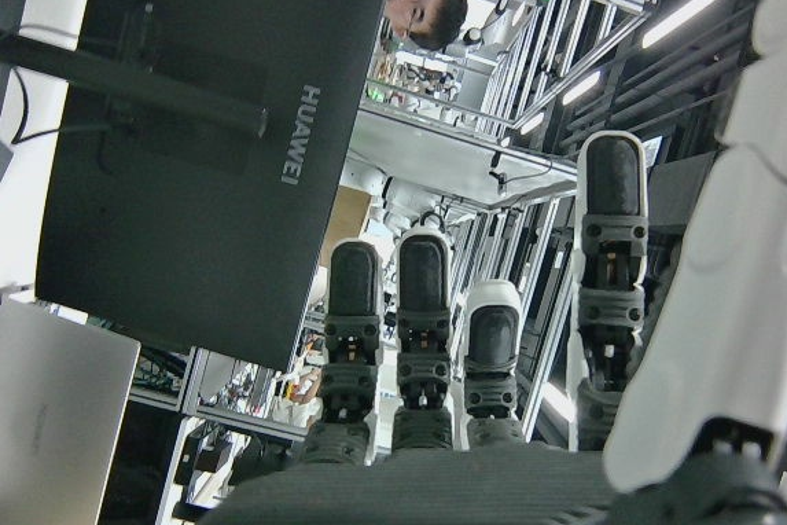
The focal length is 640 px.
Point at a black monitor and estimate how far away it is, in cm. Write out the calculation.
Pixel: (184, 224)
Opposite edges: (67, 97), (342, 163)
Apparent size = √((342 − 67)² + (163 − 97)²) = 283 px
Actual size ≈ 32.3 cm
Depth = focal length × actual size ÷ apparent size = 640 × 32.3 ÷ 283 = 73.0 cm
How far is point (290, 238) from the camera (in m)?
0.718
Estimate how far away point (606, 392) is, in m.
0.171
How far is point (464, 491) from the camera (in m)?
0.102
